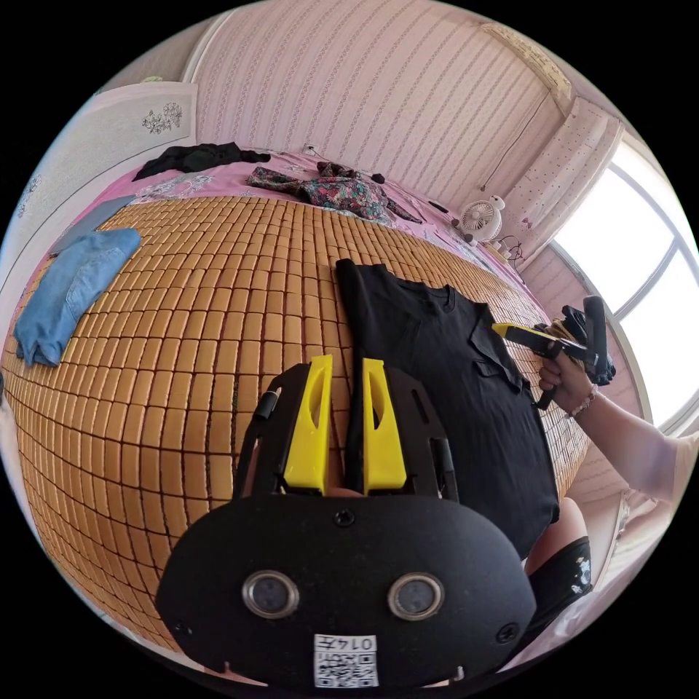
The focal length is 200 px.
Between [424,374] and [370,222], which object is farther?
[370,222]

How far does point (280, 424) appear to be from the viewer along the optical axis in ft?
0.25

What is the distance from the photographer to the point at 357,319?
28.8cm

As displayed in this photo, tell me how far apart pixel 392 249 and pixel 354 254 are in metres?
0.14

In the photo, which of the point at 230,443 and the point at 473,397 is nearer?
the point at 230,443

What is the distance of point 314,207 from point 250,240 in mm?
273

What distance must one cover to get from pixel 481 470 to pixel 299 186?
737 millimetres

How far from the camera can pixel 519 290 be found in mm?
874

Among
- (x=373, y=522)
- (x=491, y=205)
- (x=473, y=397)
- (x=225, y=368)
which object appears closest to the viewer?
(x=373, y=522)

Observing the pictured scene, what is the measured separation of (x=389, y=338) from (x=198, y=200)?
58.4cm

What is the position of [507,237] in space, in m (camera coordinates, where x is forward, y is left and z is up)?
(1.410, -1.463, 1.114)

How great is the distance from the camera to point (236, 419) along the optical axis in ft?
0.56

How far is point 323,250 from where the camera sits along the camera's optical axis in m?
0.36

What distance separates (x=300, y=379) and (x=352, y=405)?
0.428ft

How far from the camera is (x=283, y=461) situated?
64 mm

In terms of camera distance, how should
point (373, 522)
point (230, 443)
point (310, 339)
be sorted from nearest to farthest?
point (373, 522) < point (230, 443) < point (310, 339)

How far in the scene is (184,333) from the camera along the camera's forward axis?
19.1 cm

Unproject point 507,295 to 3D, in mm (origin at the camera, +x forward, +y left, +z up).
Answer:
(694, -649, 247)

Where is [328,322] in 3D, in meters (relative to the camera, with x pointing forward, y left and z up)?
(0.272, 0.033, 0.043)

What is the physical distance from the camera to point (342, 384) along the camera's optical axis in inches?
9.22

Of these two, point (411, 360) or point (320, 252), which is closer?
point (411, 360)

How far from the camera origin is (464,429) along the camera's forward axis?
10.19 inches

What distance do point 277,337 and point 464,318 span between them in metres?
0.40
